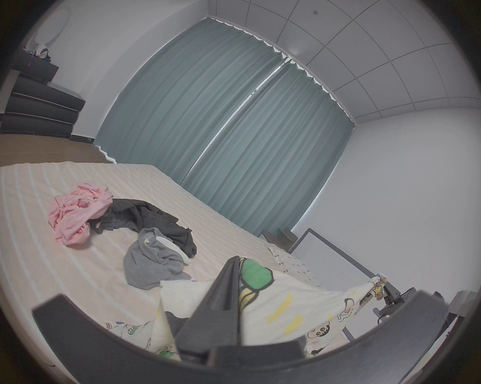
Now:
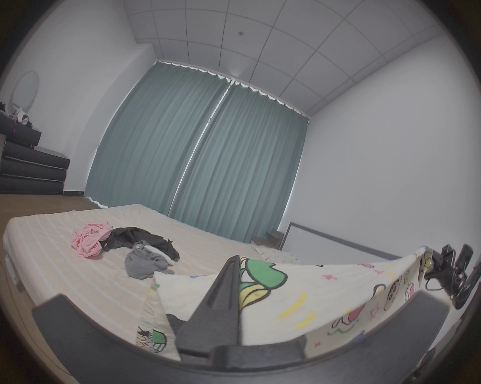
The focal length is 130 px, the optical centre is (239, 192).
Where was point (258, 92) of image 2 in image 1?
[312, 79]
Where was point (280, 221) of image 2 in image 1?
[296, 222]
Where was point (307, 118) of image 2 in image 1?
[354, 124]
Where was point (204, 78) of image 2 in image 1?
[258, 47]
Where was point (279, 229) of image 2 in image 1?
[293, 230]
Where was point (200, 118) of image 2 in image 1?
[244, 87]
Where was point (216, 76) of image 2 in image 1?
[271, 47]
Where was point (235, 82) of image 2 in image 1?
[291, 61]
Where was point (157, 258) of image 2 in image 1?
[171, 257]
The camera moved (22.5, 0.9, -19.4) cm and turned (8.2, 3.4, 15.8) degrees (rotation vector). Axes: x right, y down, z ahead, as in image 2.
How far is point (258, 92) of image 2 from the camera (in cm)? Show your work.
In image 1: (312, 79)
Lens distortion: too large to triangulate
Depth by eye: about 198.9 cm
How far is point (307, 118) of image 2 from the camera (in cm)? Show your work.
In image 1: (354, 124)
Lens distortion: too large to triangulate
Depth by eye: about 218.8 cm
